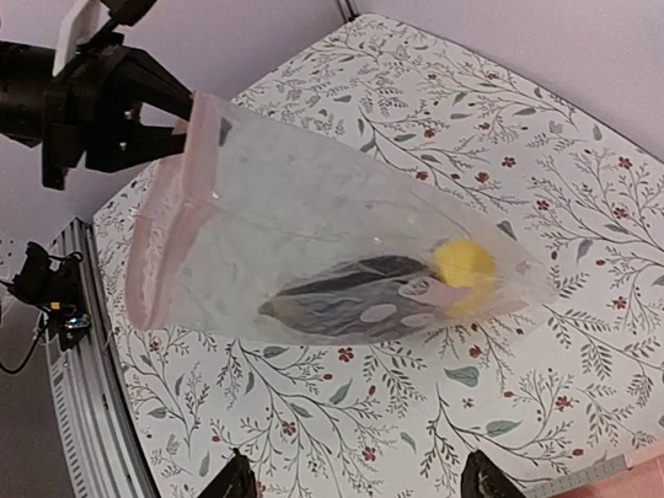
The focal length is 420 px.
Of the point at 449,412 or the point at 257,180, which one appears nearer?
the point at 257,180

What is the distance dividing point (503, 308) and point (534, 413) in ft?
0.331

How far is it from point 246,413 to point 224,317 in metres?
0.231

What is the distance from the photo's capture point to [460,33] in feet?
1.954

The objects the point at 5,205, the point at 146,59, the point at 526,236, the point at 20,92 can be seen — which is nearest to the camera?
the point at 20,92

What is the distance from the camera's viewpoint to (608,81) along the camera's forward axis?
15.92 inches

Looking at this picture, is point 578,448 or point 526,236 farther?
point 526,236

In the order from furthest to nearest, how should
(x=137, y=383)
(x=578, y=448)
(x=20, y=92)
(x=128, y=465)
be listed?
1. (x=137, y=383)
2. (x=128, y=465)
3. (x=578, y=448)
4. (x=20, y=92)

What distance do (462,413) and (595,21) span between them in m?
0.445

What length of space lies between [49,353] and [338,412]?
1.762ft

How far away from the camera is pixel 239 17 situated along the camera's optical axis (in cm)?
71.9

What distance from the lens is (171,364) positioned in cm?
48.9

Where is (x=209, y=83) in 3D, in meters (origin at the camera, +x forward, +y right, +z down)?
(0.775, -0.247, -0.333)

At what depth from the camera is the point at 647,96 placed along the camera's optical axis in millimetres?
361

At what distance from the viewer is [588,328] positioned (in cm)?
33.5

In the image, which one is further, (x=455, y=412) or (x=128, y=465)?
(x=128, y=465)

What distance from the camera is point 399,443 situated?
1.149 ft

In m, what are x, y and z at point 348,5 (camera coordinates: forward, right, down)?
(0.797, 0.031, -0.522)

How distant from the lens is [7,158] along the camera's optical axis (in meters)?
0.625

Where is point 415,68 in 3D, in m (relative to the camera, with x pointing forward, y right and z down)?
(0.617, 0.130, -0.289)

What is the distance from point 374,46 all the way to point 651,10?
489mm

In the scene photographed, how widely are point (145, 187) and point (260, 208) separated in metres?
0.629

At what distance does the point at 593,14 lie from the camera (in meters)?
0.354
